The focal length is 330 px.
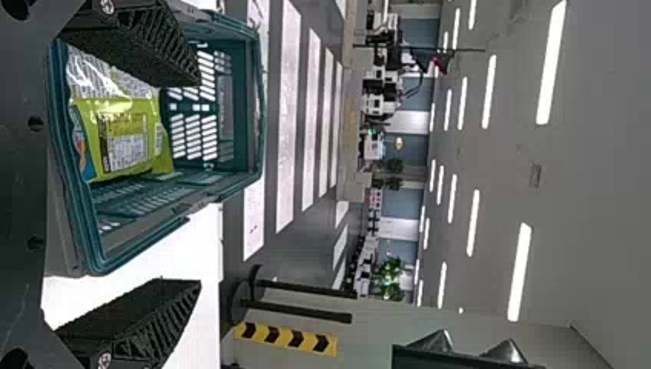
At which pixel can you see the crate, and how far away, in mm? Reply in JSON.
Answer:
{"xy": [254, 116], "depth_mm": 463}

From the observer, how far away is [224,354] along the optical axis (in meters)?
2.433

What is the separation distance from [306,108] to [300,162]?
66.2cm

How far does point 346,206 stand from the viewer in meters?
8.393

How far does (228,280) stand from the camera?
2.409 m

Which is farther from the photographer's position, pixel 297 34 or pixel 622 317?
pixel 297 34

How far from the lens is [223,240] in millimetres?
2288

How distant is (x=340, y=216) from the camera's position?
24.856 feet

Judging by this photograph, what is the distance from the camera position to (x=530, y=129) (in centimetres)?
401.6

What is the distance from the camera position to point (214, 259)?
684 millimetres

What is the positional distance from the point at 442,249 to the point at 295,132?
668.4cm

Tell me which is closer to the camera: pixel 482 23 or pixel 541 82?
pixel 541 82

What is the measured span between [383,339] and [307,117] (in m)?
2.646

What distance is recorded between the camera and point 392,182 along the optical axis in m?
14.593

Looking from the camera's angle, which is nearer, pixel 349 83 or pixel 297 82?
pixel 297 82

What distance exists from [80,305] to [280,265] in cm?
328.9

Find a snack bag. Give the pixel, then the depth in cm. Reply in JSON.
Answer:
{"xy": [123, 139], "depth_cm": 35.3}

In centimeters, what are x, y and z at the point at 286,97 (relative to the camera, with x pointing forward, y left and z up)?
(330.9, 39.0, 84.7)

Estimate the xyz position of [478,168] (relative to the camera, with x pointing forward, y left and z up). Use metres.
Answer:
(6.307, -2.899, 0.277)
